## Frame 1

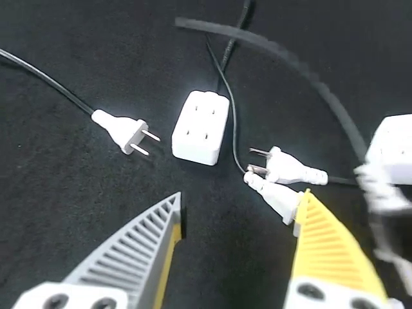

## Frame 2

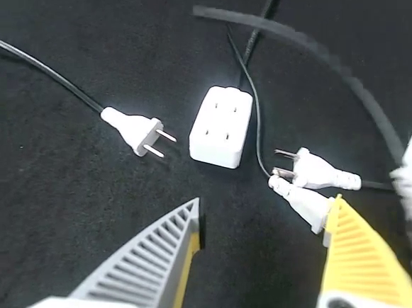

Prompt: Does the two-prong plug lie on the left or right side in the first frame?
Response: Left.

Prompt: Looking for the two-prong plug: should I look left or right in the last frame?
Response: Left.

